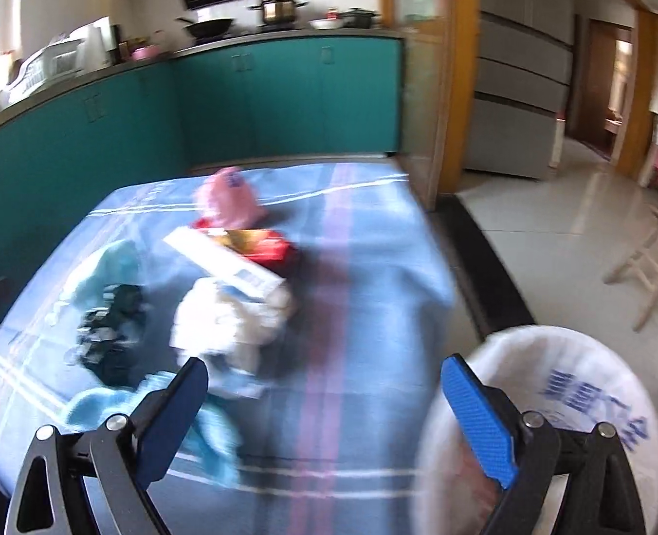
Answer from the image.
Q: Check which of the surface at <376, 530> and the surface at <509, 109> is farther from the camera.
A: It would be the surface at <509, 109>.
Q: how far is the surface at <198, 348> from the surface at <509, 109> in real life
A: The distance is about 71.5 inches.
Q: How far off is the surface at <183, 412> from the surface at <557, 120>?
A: Roughly 85.3 inches.
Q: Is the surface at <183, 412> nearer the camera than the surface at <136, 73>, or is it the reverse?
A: I'd say the surface at <183, 412>.
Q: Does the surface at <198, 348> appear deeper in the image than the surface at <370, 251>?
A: No.
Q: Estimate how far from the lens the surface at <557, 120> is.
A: It's about 51.4 inches away.
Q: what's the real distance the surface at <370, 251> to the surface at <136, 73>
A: Roughly 56.1 inches.
